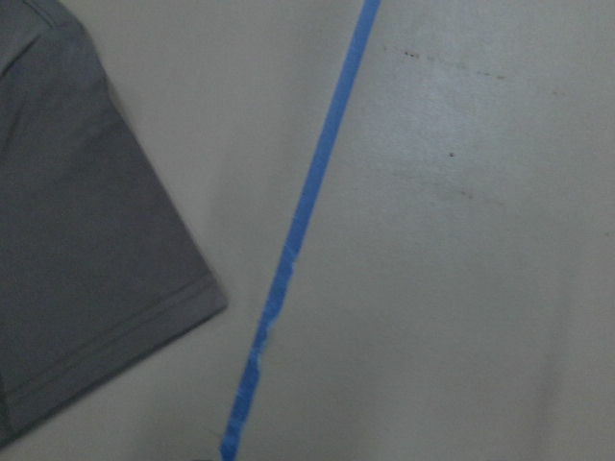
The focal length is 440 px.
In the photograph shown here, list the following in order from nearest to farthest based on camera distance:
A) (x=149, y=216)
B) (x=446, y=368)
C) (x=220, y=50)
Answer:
(x=446, y=368) → (x=149, y=216) → (x=220, y=50)

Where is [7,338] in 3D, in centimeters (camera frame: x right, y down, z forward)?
(-17.8, 6.5, 26.1)

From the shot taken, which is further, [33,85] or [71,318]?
[33,85]

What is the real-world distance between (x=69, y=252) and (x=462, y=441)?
0.823ft

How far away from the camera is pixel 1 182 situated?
27.9 centimetres

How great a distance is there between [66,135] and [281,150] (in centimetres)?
13.8

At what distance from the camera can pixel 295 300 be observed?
25.8cm

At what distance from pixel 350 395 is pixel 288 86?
19.1 centimetres

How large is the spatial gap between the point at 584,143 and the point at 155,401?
29.5cm

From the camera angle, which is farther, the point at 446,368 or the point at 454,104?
the point at 454,104

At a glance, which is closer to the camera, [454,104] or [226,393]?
[226,393]

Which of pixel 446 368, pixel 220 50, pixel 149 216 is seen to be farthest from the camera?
pixel 220 50

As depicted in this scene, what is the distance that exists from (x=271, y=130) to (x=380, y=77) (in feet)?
0.253

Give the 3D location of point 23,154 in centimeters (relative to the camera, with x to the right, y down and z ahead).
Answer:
(-18.2, -4.8, 28.2)

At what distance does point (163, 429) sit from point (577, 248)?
0.257 m

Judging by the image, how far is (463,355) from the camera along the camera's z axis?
0.248 meters

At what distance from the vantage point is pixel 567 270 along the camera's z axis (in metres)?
0.256

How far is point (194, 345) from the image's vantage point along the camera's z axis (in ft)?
0.837

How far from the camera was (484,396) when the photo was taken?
243 mm

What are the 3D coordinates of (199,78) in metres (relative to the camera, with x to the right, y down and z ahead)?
(-0.071, -0.098, 0.288)

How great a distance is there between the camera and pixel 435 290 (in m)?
0.257

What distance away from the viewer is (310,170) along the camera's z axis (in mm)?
272

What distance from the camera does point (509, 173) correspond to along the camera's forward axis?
0.880 ft
